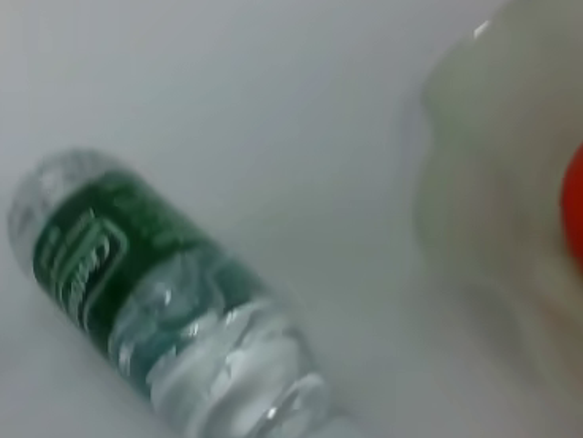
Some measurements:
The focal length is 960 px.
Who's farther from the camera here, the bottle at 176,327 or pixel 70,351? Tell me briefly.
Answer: Pixel 70,351 is more distant.
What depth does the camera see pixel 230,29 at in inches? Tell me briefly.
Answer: I'd say 19.2in.
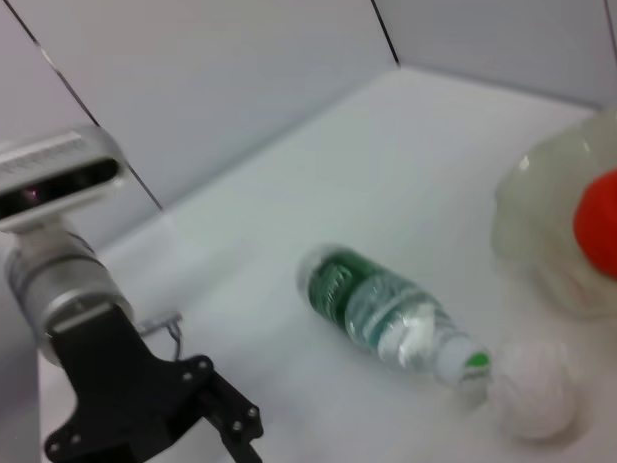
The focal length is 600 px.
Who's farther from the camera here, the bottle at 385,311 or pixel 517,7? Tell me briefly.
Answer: Pixel 517,7 is more distant.
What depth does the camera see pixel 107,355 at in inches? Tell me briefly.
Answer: I'd say 13.2in.
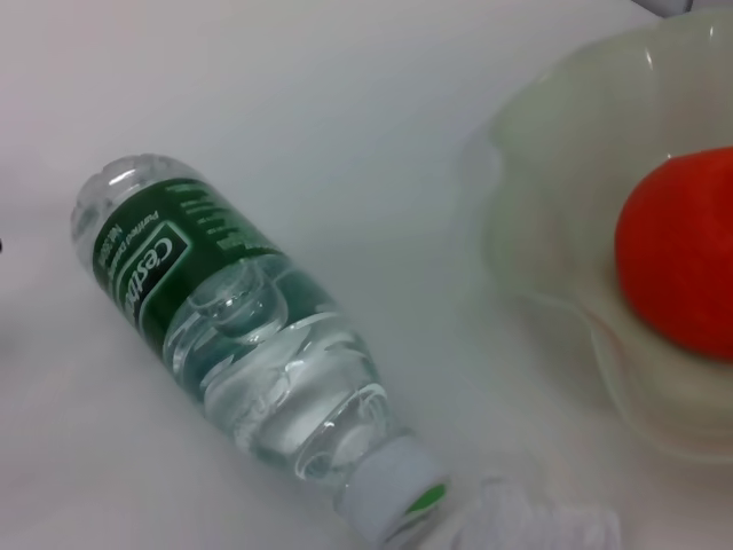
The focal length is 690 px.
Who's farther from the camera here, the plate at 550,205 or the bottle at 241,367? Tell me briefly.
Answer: The plate is more distant.
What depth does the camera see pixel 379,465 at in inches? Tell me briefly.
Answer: I'd say 7.9in.
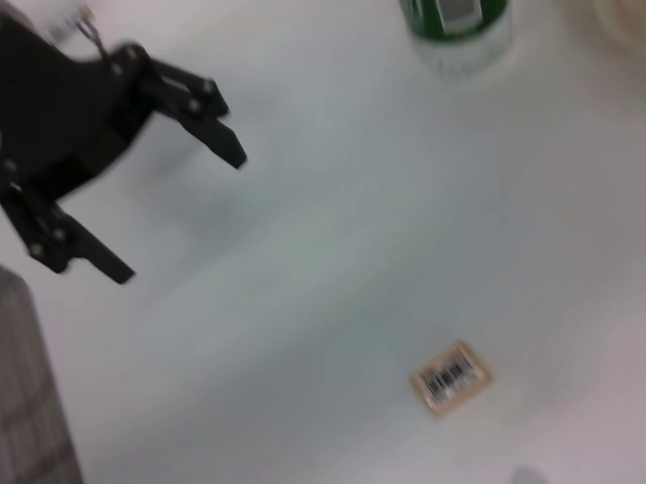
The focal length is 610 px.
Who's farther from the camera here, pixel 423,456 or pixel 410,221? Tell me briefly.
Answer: Pixel 410,221 is more distant.
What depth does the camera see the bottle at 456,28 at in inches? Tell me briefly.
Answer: I'd say 12.7in.
